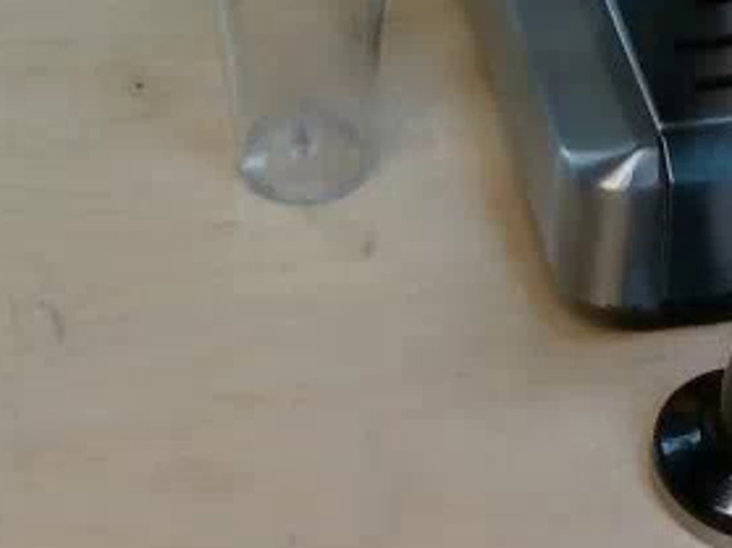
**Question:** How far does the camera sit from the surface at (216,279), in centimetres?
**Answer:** Around 43.6 centimetres.

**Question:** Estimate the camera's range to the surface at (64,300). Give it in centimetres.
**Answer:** Around 43.0 centimetres.

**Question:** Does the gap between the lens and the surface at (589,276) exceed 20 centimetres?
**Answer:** Yes.

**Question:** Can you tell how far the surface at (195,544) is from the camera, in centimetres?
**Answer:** Around 37.9 centimetres.

